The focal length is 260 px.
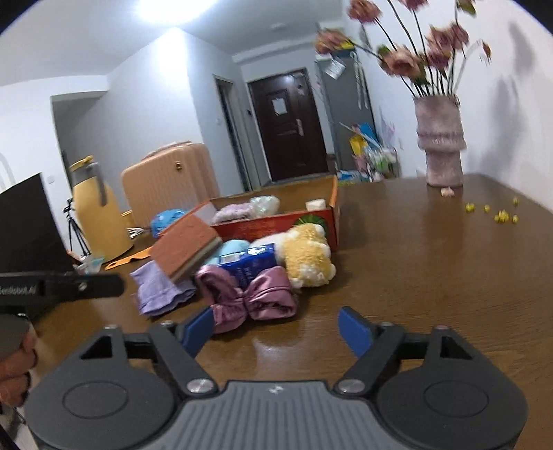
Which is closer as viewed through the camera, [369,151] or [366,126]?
[369,151]

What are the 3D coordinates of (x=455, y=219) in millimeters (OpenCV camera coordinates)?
(321, -55, 380)

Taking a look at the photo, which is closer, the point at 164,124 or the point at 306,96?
the point at 164,124

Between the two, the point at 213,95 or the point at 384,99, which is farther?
the point at 213,95

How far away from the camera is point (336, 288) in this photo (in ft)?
1.00

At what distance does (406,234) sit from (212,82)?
371.1 centimetres

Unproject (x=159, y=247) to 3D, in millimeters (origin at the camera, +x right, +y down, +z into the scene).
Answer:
(-181, -4, 366)

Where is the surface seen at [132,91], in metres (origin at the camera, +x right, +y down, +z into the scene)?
(-1.932, -2.117, 2.546)

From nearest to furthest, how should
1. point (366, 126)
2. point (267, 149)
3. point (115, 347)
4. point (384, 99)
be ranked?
point (115, 347), point (384, 99), point (366, 126), point (267, 149)

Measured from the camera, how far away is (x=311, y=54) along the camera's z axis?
372.1 centimetres

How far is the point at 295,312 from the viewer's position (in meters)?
0.27

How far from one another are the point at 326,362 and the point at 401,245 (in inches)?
8.96

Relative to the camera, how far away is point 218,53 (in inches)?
125.79

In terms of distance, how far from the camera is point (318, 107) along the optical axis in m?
4.21

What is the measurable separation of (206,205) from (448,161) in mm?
625

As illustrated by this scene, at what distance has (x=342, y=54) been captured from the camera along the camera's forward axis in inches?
92.85

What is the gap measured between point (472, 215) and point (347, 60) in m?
2.99

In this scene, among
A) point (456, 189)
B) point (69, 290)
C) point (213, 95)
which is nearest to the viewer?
point (69, 290)

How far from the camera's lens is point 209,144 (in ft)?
9.58

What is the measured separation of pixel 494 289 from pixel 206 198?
740 millimetres

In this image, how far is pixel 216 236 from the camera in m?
0.37

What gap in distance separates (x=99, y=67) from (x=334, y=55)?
10.284ft

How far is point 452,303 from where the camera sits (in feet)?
0.73
